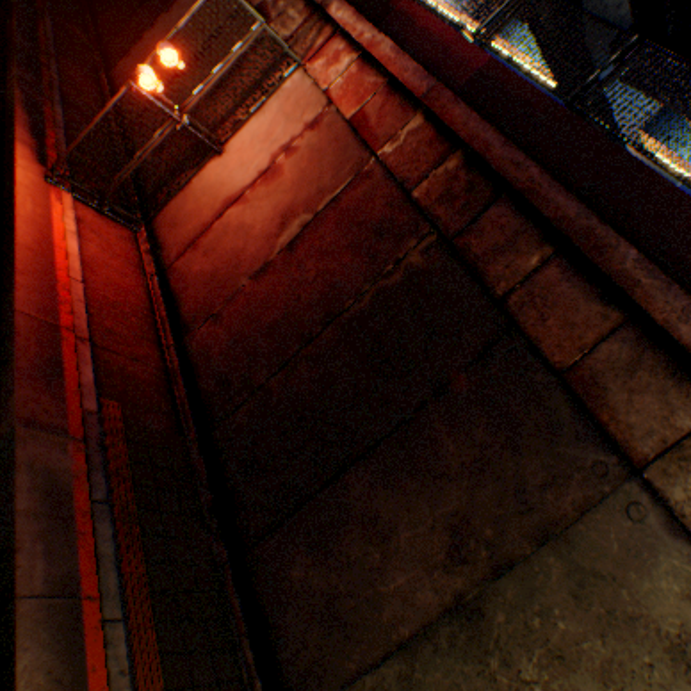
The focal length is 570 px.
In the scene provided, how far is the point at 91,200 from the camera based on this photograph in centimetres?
1184

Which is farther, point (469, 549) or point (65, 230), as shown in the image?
point (65, 230)

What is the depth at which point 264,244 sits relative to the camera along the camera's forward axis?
9.84 metres

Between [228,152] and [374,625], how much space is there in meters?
9.23

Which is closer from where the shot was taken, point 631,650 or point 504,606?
point 631,650

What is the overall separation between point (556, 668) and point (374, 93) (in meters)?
8.45

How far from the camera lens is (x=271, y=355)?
28.7ft

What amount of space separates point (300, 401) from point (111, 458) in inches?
96.0

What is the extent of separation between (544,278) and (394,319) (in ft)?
6.73

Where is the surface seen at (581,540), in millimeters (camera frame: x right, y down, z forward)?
(2198, 1792, 5234)

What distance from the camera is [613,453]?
530 cm

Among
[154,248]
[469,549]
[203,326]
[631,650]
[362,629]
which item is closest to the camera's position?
[631,650]

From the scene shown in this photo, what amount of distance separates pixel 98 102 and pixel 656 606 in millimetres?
17185

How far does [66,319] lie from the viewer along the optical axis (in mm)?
8736

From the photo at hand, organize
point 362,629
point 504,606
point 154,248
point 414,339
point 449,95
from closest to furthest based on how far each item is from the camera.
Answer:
point 504,606 → point 362,629 → point 414,339 → point 449,95 → point 154,248

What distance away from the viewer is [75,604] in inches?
235

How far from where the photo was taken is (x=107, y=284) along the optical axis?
10217 mm

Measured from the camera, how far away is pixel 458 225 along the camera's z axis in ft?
24.1

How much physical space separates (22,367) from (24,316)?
3.25ft

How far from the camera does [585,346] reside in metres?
5.77

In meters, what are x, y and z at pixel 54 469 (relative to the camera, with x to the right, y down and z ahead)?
(-3.25, 1.36, 6.83)

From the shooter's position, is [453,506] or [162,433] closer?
[453,506]

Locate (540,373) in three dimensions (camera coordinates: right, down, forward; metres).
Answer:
(2.11, 0.28, 6.00)
